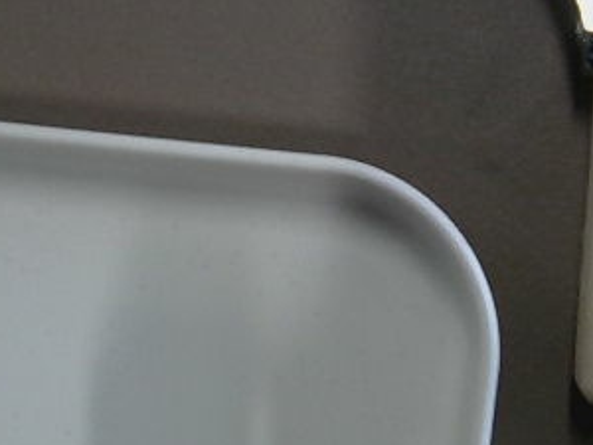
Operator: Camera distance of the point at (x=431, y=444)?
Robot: Estimated at 17.1 cm.
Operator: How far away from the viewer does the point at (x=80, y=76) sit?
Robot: It's 18.5 cm away.
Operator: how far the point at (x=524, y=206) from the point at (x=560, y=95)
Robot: roughly 2.1 cm
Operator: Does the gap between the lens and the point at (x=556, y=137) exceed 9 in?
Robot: no
